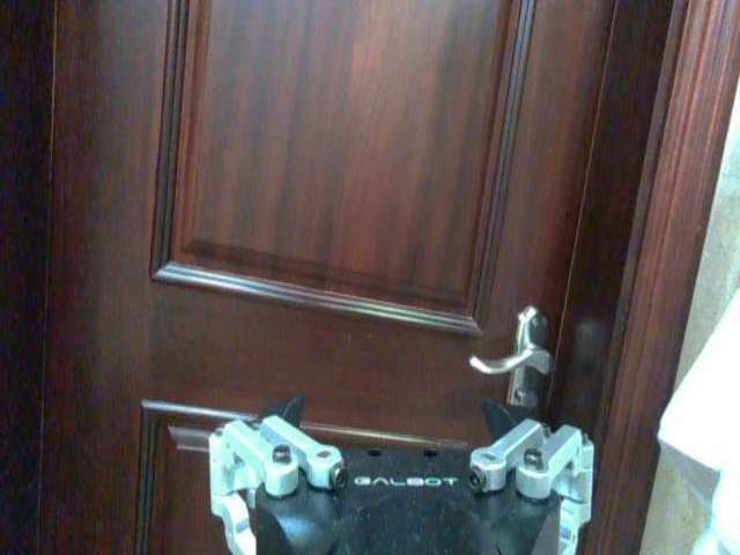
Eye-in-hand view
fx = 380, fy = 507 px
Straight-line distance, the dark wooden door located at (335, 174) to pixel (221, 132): 0.147 m.
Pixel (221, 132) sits 0.467 m from the camera.
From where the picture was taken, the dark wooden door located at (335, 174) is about 0.488 m away.
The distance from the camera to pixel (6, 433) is 0.415 m.
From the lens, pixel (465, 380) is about 0.534 m away.
